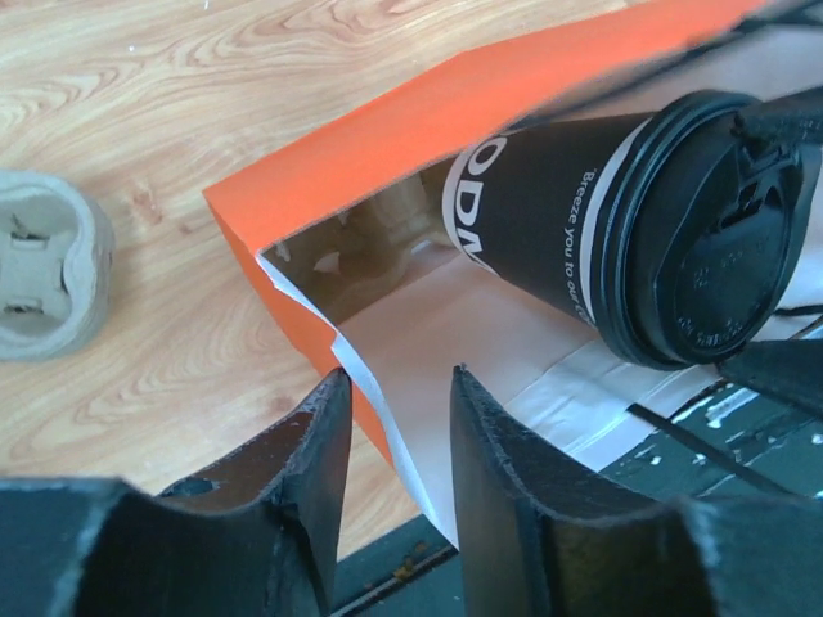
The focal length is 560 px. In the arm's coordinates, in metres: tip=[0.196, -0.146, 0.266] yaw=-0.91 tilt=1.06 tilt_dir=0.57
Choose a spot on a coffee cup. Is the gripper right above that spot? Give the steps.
Coffee cup: at (552, 219)
Spot straight below the gripper: (341, 393)
Error right in the picture ≈ 0.050 m
Error up in the picture ≈ 0.051 m
Picture right, in the arm's axes = (cos(yaw), sin(yaw)) = (cos(-0.91), sin(-0.91)) = (0.614, -0.790)
Picture up, in the arm's axes = (-sin(yaw), cos(yaw)) = (0.790, 0.614)
Move = error right × picture right + error up × picture up = 0.050 × (0.614, -0.790) + 0.051 × (0.790, 0.614) = (0.071, -0.008) m
Target = tip + move = (0.196, -0.146) + (0.071, -0.008) = (0.267, -0.154) m
Length of the move = √(0.071² + (-0.008)²) = 0.071 m
Lined up (within 0.02 m)? 0.071 ≥ 0.02, so no
